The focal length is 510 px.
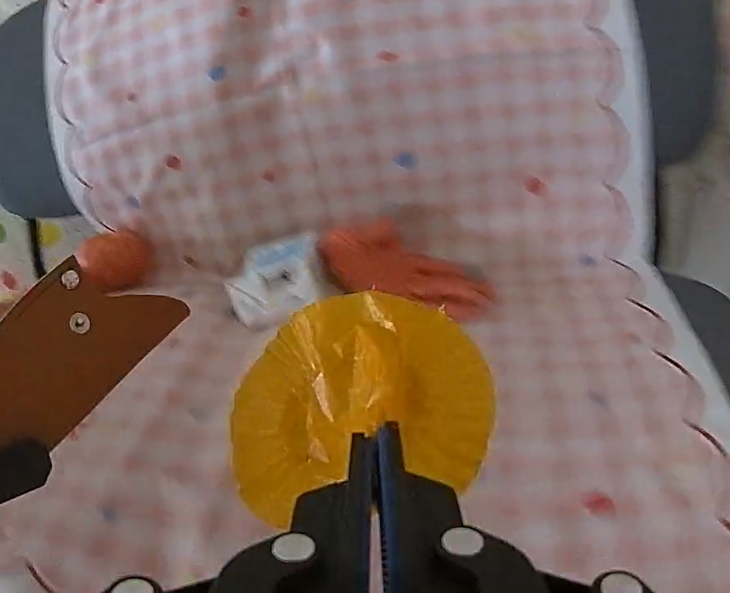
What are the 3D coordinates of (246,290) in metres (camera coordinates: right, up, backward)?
(-0.089, 0.005, -0.378)

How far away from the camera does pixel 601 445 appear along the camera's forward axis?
0.254 meters

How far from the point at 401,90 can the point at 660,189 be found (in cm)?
24.9

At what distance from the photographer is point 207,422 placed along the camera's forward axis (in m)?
0.297

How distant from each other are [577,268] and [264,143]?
11.88 inches

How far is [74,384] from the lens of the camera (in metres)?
0.164

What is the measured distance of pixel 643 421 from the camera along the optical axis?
0.262m

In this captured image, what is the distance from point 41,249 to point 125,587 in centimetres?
62.8

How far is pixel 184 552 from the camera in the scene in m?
0.222

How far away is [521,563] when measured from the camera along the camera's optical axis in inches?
2.73

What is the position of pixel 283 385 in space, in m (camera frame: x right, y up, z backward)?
(-0.025, -0.027, -0.152)

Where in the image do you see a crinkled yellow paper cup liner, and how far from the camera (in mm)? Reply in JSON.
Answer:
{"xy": [319, 403], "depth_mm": 139}

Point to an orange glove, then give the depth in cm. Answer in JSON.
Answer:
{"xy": [409, 268], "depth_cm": 41.4}

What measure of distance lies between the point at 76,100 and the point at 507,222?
0.454 metres

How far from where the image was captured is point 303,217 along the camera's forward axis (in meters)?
0.477

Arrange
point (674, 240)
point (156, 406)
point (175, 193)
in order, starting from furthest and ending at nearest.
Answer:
point (674, 240), point (175, 193), point (156, 406)

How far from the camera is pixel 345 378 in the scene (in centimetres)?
13.9

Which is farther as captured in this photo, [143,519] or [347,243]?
[347,243]

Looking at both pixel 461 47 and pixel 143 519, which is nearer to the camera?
pixel 143 519
